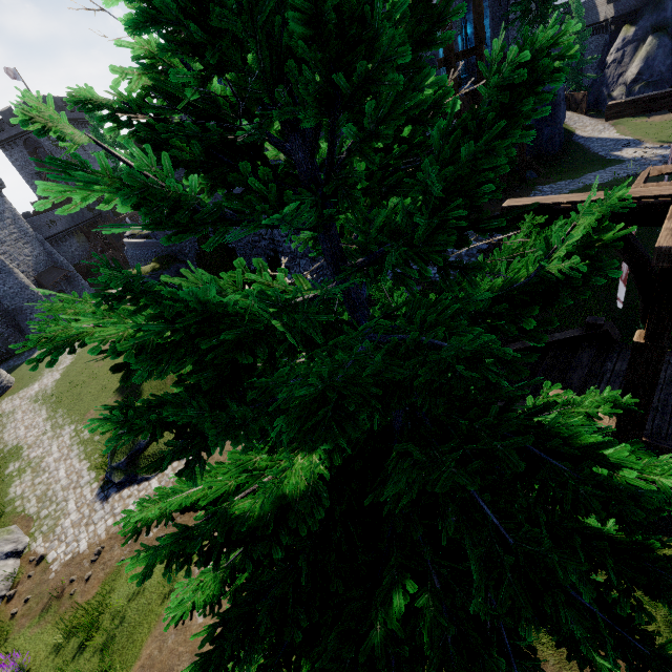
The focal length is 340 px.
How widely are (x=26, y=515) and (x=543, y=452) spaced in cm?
2004

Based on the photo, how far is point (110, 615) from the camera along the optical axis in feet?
30.1

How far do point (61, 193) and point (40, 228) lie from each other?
5612 centimetres

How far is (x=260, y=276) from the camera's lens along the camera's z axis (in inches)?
109

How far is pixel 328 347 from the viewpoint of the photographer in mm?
1975

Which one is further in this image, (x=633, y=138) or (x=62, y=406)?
(x=633, y=138)

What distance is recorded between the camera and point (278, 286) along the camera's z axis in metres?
2.78

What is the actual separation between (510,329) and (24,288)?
45.2 metres

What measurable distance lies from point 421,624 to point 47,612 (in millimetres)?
13987

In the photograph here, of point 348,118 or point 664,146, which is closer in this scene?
point 348,118

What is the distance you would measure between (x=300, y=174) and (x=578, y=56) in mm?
1642

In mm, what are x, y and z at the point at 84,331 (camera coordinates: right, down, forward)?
(-1388, -26, 1854)

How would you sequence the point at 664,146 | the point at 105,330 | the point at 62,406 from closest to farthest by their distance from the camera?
the point at 105,330
the point at 62,406
the point at 664,146

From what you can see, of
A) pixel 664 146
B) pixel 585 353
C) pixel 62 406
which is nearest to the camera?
pixel 585 353

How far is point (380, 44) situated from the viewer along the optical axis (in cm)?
167

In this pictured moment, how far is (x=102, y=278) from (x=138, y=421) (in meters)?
0.67

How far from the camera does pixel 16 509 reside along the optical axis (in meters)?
14.6

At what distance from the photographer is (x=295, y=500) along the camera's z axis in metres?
2.45

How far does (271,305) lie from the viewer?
1805 mm

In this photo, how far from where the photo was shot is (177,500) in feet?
7.89

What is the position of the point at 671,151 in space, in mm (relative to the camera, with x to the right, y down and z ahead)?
(6424, -3528, 6434)

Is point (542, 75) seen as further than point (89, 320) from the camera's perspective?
No

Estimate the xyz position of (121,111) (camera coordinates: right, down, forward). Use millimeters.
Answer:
(-1468, -1532, 2297)
